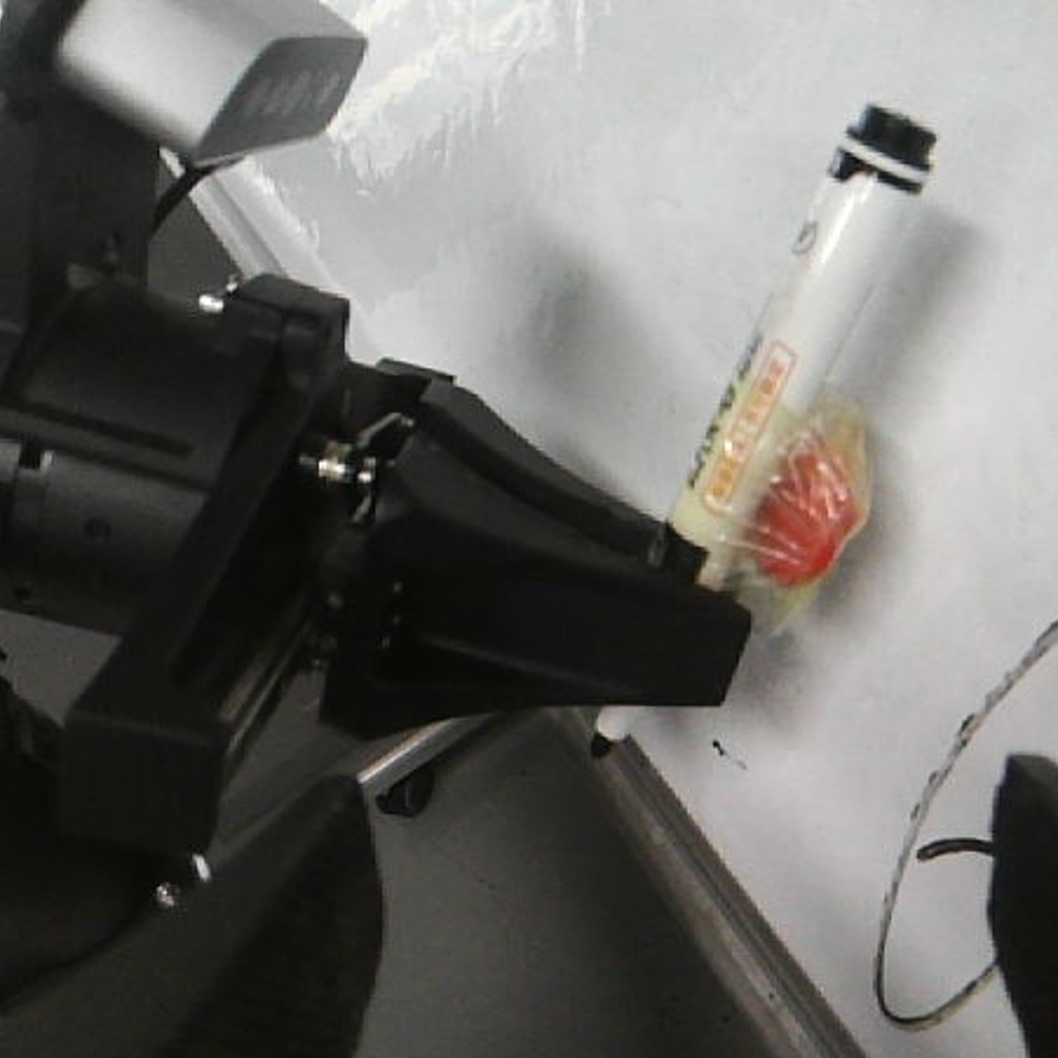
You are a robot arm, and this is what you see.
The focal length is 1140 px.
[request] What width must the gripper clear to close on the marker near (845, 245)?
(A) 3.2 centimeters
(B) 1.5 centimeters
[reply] B
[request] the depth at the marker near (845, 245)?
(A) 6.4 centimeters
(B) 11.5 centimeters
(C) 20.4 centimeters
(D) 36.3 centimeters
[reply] C
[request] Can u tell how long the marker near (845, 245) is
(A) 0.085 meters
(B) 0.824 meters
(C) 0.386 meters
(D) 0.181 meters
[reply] A
